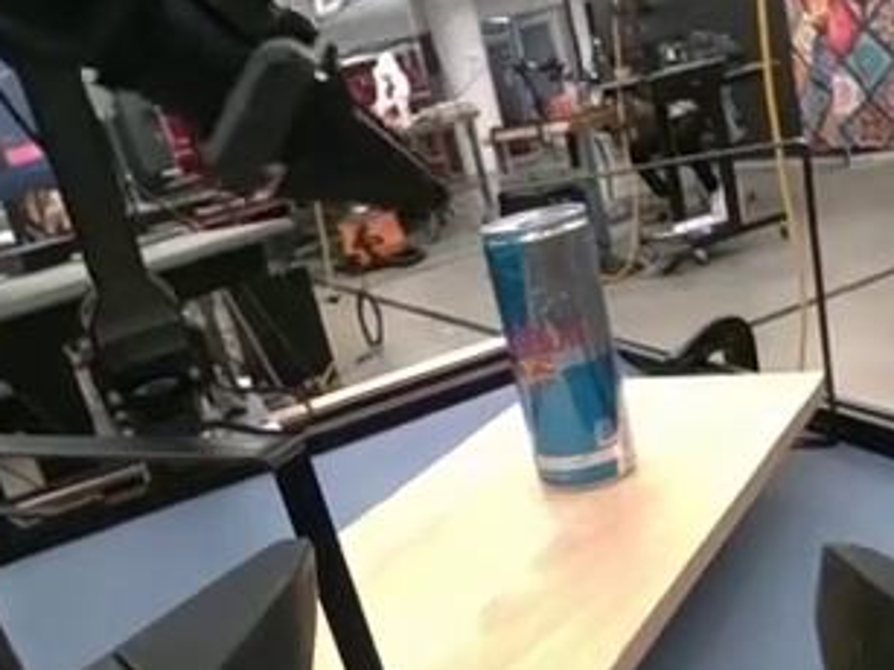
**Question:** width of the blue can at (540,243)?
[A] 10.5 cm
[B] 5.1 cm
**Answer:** B

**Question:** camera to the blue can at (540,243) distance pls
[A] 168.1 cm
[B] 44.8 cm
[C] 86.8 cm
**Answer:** B

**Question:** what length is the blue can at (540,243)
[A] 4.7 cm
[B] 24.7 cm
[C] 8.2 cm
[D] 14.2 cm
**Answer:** D

